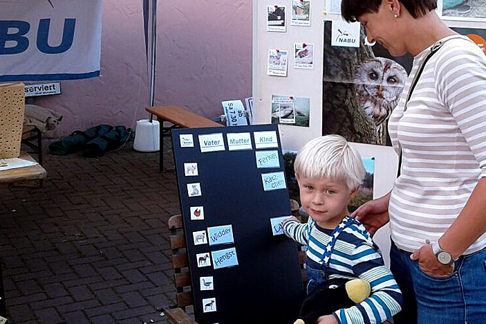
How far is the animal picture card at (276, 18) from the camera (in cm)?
352.9
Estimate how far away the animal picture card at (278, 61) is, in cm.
356.6
